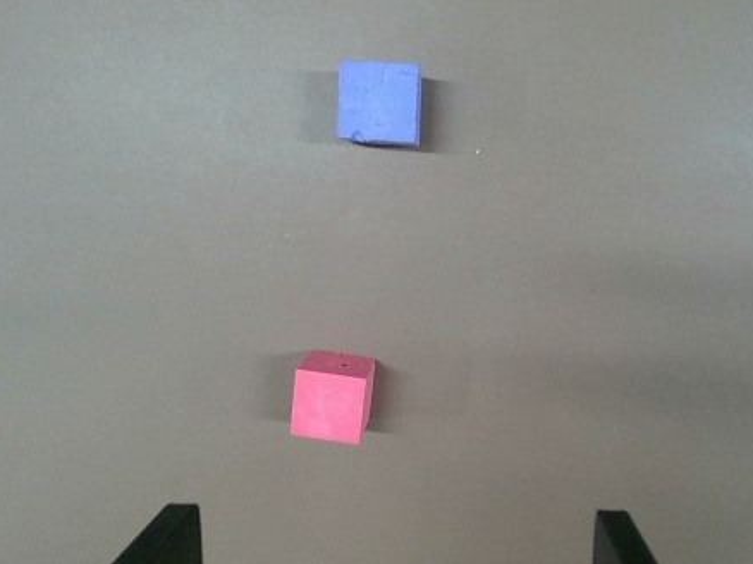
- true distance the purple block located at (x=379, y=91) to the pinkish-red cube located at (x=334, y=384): 9.3 inches.
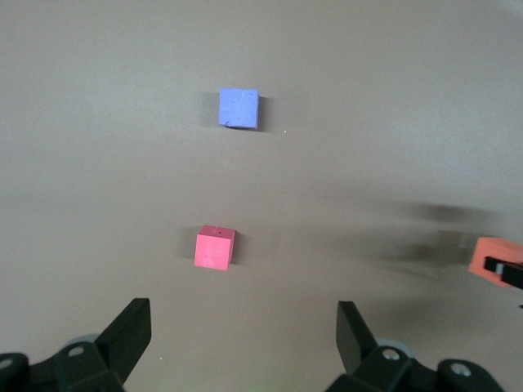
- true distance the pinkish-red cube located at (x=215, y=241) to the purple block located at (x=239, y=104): 9.2 inches.
